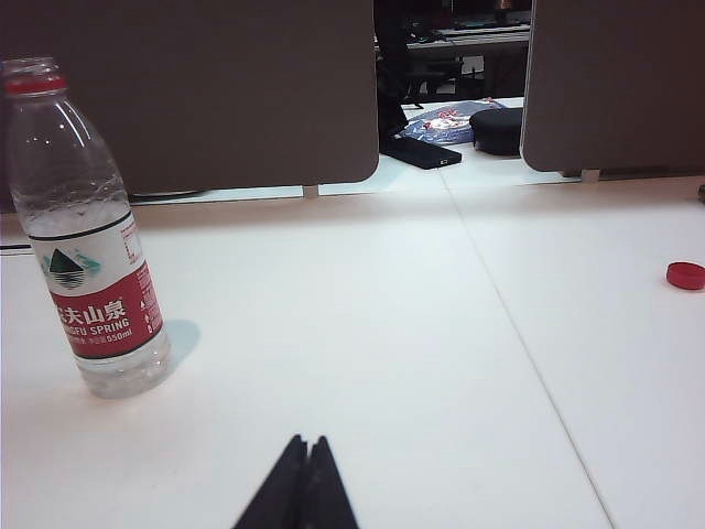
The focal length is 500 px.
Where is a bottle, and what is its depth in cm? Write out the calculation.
Location: (69, 197)
Endpoints: (23, 58), (135, 394)
Size in the image = sqrt((135 - 23)^2 + (394 - 58)^2) = 354 px
Real size: about 22.7 cm
Distance = focal length * real size / size in the image = 500 * 22.7 / 354 = 32.1 cm
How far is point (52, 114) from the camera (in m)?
0.29
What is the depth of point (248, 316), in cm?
45.0
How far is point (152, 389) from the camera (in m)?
0.37
